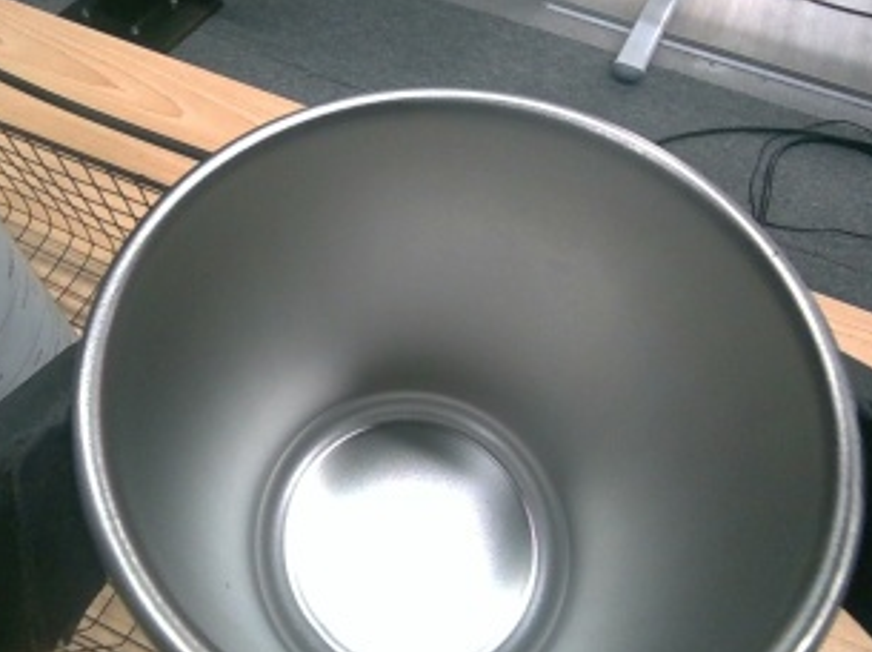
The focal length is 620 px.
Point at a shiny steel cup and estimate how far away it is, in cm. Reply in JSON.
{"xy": [467, 436], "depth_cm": 11.7}
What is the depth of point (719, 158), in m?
1.256
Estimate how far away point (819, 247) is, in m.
1.147
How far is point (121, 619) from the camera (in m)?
0.221
